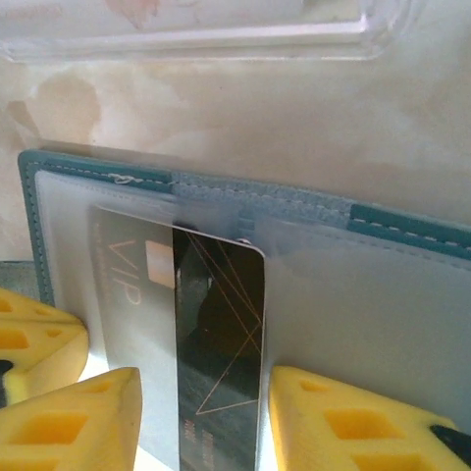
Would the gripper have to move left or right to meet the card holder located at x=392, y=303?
Right.

